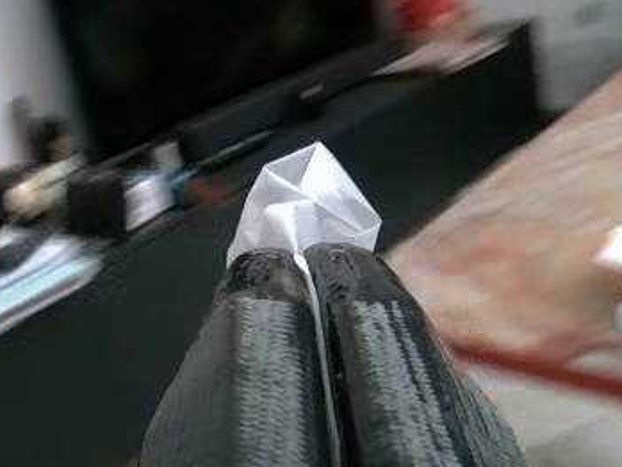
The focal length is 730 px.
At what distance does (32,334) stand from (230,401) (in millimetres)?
982

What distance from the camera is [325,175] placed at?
0.124 m

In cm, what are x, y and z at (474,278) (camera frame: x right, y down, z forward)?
(9.6, 2.6, 44.2)

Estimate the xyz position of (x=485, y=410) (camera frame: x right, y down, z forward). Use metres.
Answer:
(0.016, 0.016, 0.069)

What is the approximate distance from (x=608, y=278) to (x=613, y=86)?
0.441m

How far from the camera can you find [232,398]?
61mm

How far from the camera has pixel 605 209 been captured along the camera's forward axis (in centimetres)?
49.5

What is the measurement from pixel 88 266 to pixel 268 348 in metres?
0.958

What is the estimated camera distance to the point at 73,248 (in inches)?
39.06

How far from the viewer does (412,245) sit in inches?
20.03

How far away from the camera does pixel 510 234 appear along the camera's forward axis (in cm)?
48.9

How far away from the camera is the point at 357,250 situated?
9.5 centimetres

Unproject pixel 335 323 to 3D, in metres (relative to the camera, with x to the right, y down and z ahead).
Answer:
(0.002, 0.009, 0.074)

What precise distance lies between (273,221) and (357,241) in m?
0.014

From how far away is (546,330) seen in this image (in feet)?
1.267

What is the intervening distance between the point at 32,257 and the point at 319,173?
36.77 inches

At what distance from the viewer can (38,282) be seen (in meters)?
0.932
